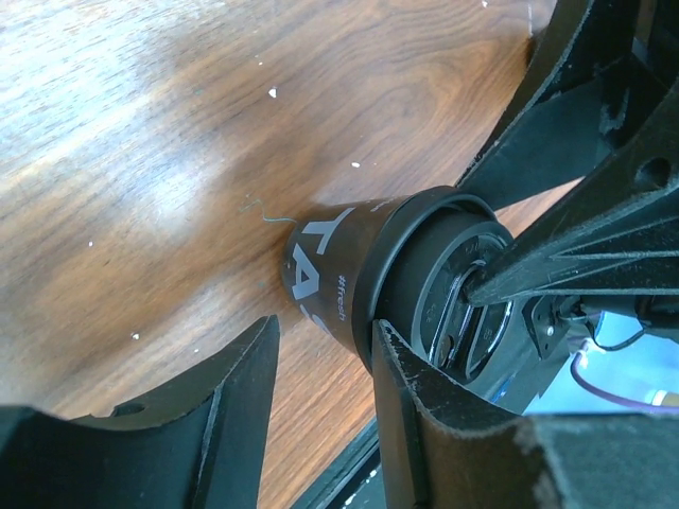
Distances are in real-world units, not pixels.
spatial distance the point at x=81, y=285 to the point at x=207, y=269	5 centimetres
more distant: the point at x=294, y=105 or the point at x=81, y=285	The point at x=294, y=105
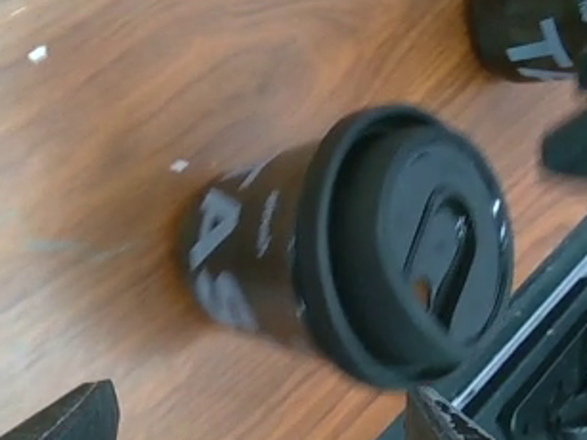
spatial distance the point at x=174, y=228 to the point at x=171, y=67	6 centimetres
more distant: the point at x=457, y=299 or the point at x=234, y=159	The point at x=234, y=159
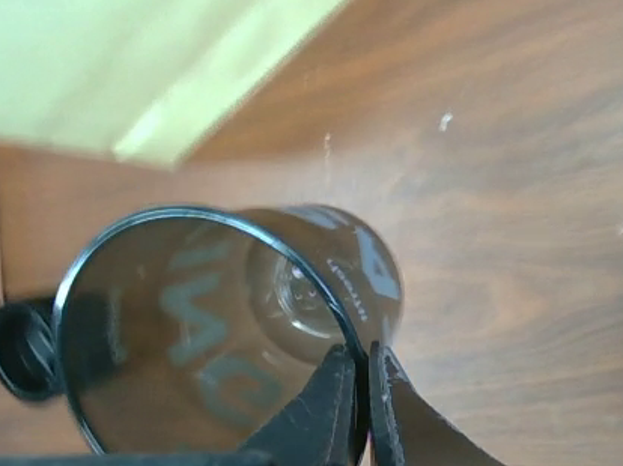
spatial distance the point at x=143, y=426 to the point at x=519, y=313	23 centimetres
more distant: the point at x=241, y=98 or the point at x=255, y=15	The point at x=241, y=98
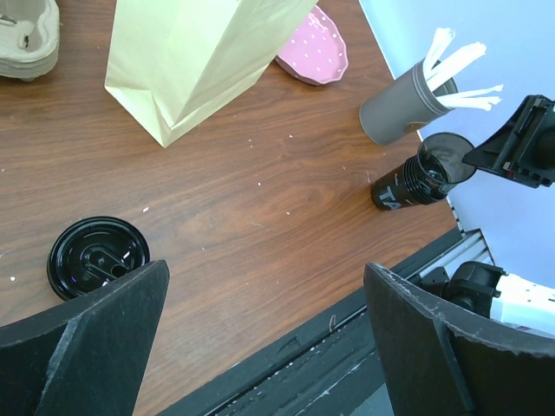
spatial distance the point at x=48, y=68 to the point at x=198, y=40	20 centimetres
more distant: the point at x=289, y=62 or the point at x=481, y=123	The point at x=481, y=123
